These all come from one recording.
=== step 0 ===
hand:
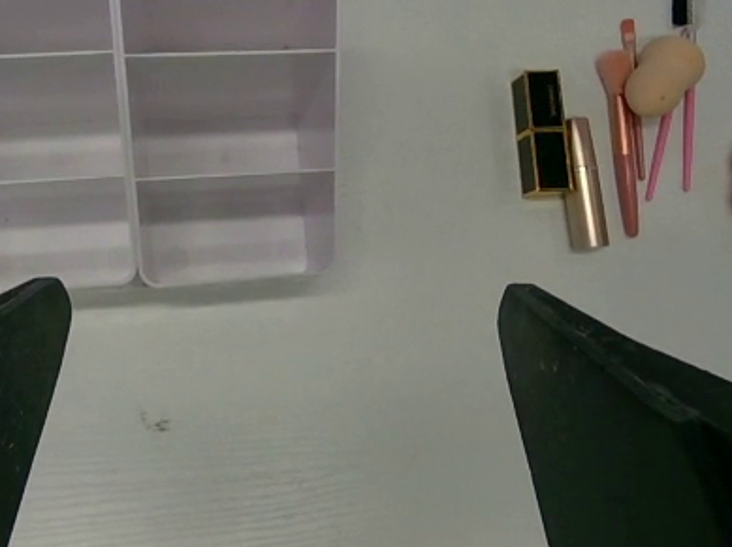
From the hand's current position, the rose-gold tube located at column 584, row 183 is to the right.
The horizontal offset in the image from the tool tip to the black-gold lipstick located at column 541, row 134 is 139 mm right.
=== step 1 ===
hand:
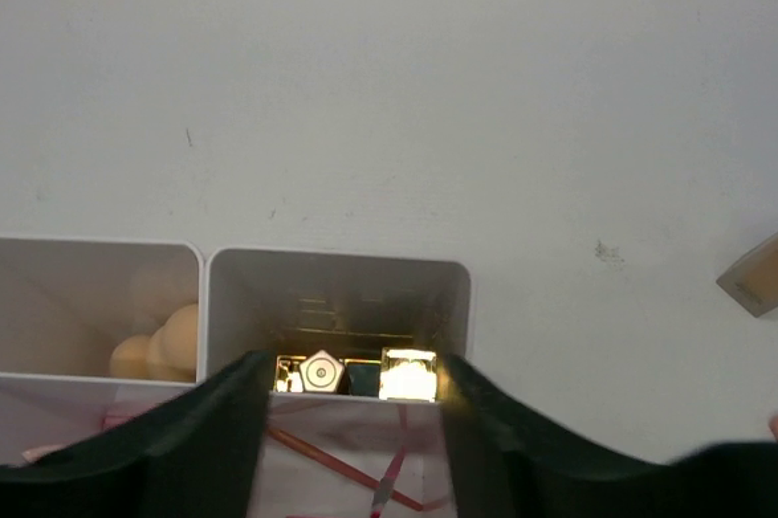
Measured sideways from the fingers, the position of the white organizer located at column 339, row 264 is 7 mm left.
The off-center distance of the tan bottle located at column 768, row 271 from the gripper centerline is 222 mm right.
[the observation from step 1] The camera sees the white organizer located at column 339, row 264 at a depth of 187 mm.
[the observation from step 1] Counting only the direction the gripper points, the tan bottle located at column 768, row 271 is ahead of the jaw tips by 112 mm.
